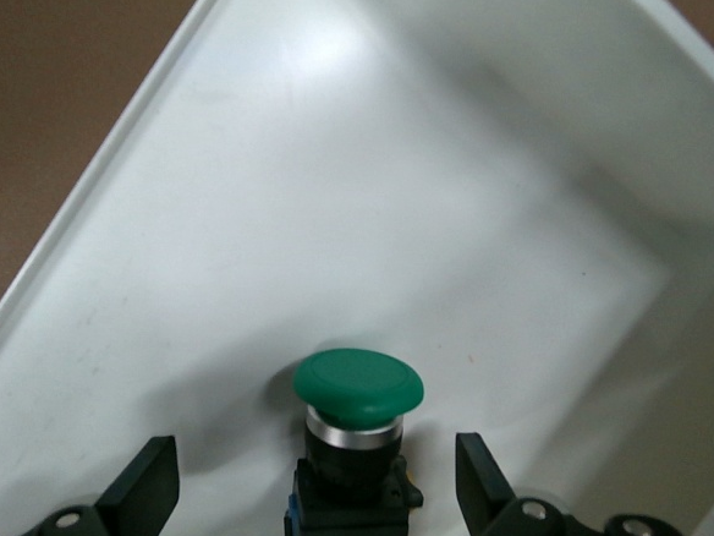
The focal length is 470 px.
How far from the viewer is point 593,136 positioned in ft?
0.570

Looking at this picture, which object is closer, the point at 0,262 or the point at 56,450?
the point at 56,450

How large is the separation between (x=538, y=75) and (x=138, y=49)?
164 mm

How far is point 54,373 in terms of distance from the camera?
17.5cm

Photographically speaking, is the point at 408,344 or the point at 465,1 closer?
the point at 465,1

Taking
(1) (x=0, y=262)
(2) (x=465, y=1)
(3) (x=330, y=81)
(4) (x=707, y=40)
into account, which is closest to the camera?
(2) (x=465, y=1)

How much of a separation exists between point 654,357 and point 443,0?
158 mm

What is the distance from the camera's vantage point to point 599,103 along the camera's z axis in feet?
0.512

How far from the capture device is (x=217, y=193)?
17.4 centimetres

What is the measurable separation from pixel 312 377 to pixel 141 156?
3.94 inches

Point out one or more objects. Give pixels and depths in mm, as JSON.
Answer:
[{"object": "button", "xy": [358, 398], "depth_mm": 139}]

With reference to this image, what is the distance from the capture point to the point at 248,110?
0.570 ft

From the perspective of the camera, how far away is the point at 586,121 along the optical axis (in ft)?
0.556

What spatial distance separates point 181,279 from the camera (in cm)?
17.6

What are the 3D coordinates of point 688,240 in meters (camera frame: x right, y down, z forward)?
(0.132, -0.011, 0.189)

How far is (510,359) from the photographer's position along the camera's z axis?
0.638 ft

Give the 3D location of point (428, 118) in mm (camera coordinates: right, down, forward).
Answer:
(27, -57, 181)

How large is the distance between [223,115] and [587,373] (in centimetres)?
17.9
